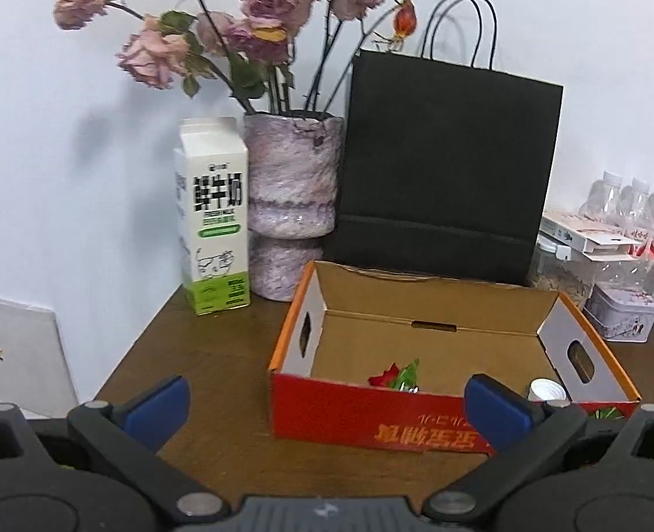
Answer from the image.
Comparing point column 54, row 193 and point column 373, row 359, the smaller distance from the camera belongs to point column 373, row 359.
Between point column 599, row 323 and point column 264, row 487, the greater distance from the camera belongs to point column 599, row 323.
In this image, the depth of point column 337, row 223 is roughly 525 mm.
